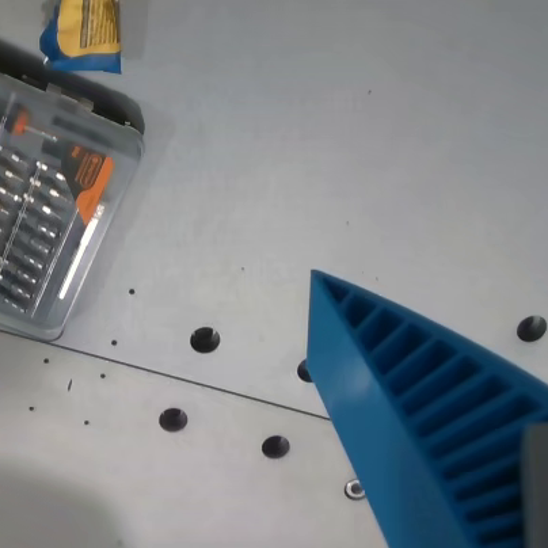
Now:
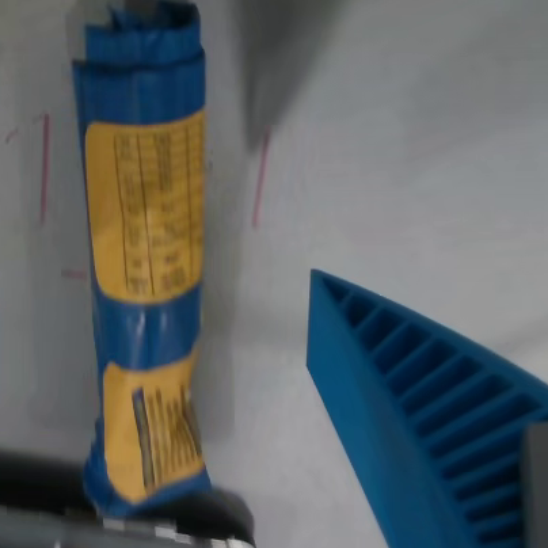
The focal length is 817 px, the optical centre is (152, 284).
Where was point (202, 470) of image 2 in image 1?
[117, 54]
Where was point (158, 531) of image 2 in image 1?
[80, 104]
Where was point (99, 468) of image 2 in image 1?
[52, 31]
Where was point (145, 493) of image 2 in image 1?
[79, 53]
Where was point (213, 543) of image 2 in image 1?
[115, 124]
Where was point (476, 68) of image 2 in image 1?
out of view
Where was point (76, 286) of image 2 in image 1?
out of view
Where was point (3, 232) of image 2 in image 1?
out of view
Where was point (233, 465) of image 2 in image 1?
[139, 79]
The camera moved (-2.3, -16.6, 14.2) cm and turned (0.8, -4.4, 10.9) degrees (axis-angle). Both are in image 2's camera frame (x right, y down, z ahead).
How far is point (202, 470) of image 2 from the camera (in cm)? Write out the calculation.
Match in image 1: (117, 54)
Lens distortion: small
Without the rotation = (117, 54) rotated by (-0.8, 4.4, -10.9) degrees = (138, 71)
Shift in y = 71 - 470 = -399 px
Pixels from centre = 71 - 284 = -213 px
Depth = (focal length · move down - pixels from centre · move ahead) / shift = (817 · (-16.6) - (-213) · 14.2) / (-399) = (-13562.2 - (-3024.6)) / (-399) = -10537.6 / (-399) = 26.4 cm
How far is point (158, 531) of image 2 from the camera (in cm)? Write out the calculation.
Match in image 1: (80, 104)
Lens distortion: small
Without the rotation = (80, 104) rotated by (-0.8, 4.4, -10.9) degrees = (111, 128)
Shift in y = 128 - 531 = -403 px
Pixels from centre = 128 - 284 = -156 px
Depth = (focal length · move down - pixels from centre · move ahead) / shift = (817 · (-16.6) - (-156) · 14.2) / (-403) = (-13562.2 - (-2215.2)) / (-403) = -11347 / (-403) = 28.2 cm
